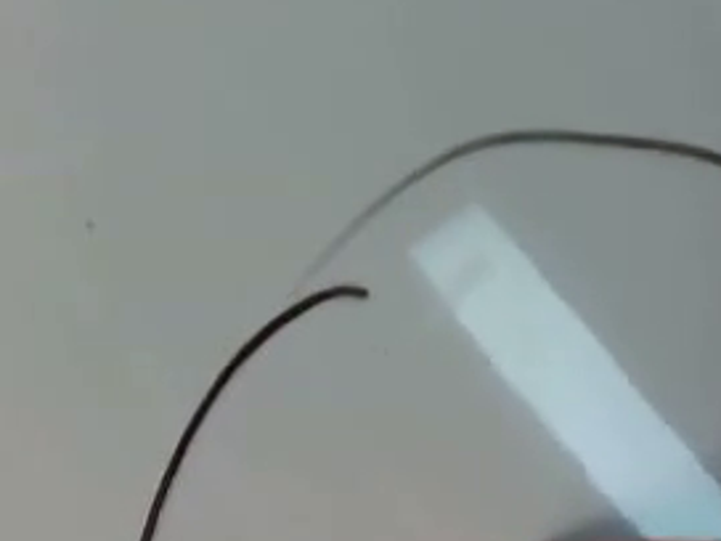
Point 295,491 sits 19.2 cm from the camera.
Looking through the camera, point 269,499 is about 19.2 cm away.
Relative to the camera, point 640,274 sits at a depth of 20.5 cm.
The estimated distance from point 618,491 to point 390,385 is 3.1 cm.
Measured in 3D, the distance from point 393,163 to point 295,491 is 4.3 cm.
